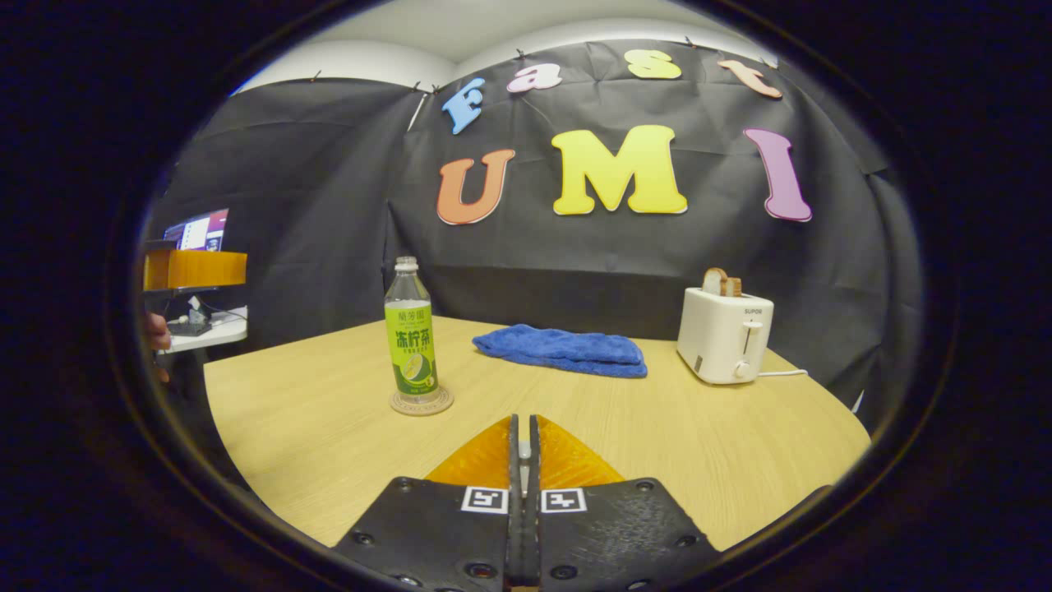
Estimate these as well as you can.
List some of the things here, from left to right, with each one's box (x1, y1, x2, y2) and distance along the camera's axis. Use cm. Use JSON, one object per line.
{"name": "green labeled bottle", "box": [385, 257, 439, 405], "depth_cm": 29.2}
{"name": "round wooden coaster", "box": [390, 386, 454, 416], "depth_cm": 33.2}
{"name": "orange letter", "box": [436, 149, 515, 225], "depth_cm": 86.2}
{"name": "blue towel", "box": [473, 324, 647, 377], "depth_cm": 48.5}
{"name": "yellow letter", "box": [551, 125, 687, 215], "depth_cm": 55.2}
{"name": "white toaster", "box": [677, 288, 773, 384], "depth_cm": 33.8}
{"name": "bread slice", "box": [702, 267, 728, 295], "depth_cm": 43.4}

